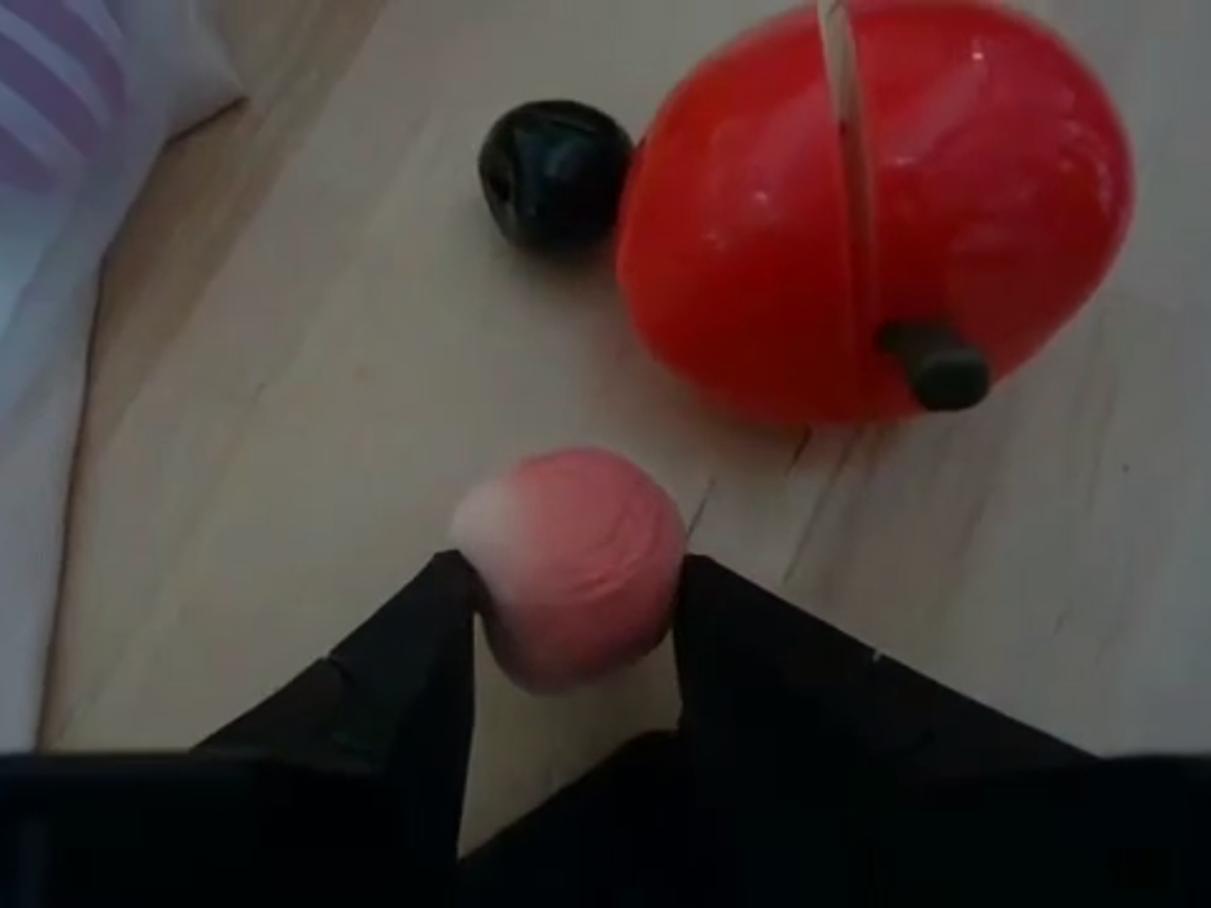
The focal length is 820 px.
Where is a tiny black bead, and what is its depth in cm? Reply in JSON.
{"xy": [553, 170], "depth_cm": 12.5}
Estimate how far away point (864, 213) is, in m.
0.091
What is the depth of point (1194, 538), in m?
0.131
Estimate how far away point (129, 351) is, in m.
0.140
